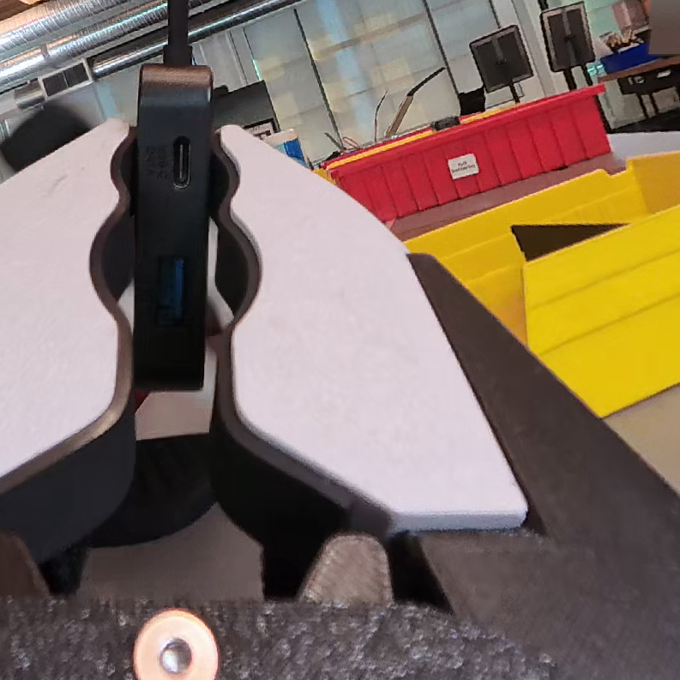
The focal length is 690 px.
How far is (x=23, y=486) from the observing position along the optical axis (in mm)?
65

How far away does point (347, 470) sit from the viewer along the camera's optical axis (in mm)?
73

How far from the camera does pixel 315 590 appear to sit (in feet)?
0.211

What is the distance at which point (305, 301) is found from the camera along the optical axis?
0.089m

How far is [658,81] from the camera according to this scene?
12.862ft

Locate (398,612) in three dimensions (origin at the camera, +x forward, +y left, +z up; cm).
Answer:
(6.1, -0.3, -1.9)

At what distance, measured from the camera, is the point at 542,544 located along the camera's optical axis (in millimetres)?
73

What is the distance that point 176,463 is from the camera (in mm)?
519

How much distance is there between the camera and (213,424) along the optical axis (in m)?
0.081

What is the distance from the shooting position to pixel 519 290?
66.0 centimetres
